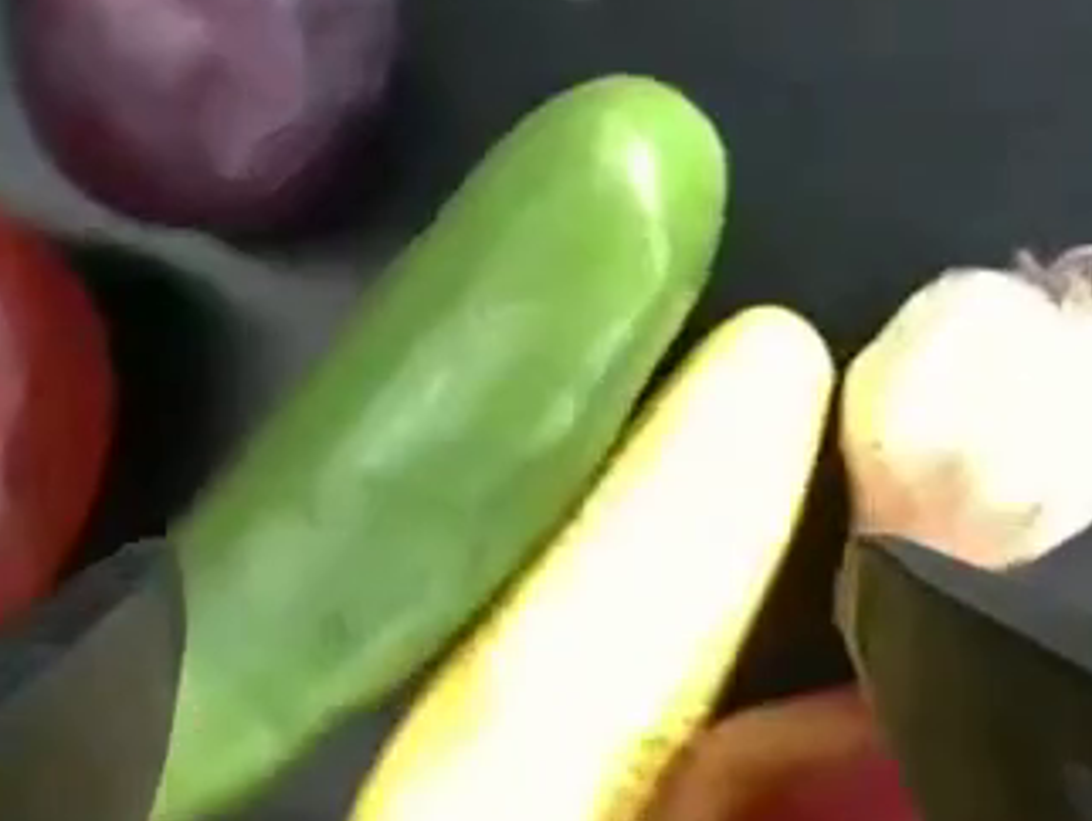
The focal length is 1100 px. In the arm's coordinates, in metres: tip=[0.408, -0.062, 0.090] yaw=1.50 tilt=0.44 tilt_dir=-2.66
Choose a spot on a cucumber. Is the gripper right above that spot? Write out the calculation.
Cucumber: at (405, 476)
Where the gripper would land: (589, 520)
Offset right in the picture ~ -0.028 m
Offset up in the picture ~ 0.007 m
Picture right, in the arm's axes = (cos(yaw), sin(yaw)) = (cos(1.50), sin(1.50)) = (0.071, 0.997)
Picture up, in the arm's axes = (-sin(yaw), cos(yaw)) = (-0.997, 0.071)
Move = offset right * picture right + offset up * picture up = -0.028 * (0.071, 0.997) + 0.007 * (-0.997, 0.071) = (-0.009, -0.027) m
New position = tip + move = (0.408, -0.062) + (-0.009, -0.027) = (0.399, -0.089) m
Length of the move = sqrt((-0.009)**2 + (-0.027)**2) = 0.028 m
Lined up (within 0.02 m)? 0.028 >= 0.02, so no
